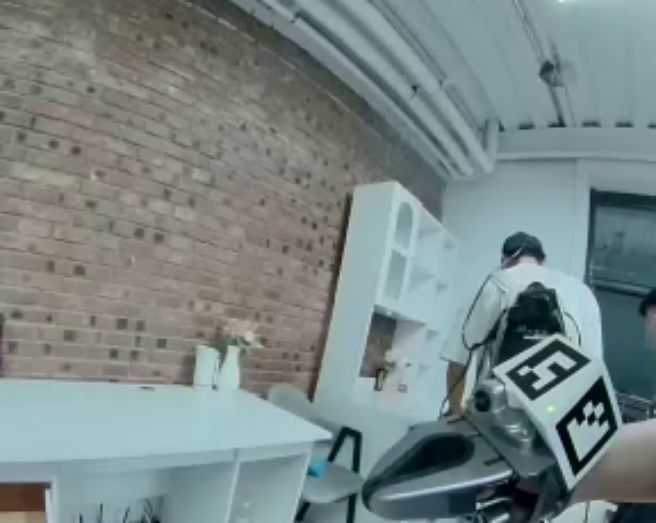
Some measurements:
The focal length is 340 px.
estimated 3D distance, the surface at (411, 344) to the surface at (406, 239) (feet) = 2.4
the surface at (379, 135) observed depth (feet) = 8.0
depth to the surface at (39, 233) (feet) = 3.0
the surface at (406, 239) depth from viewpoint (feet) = 6.8
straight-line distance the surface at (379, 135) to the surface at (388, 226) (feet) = 2.8
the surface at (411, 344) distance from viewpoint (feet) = 7.8
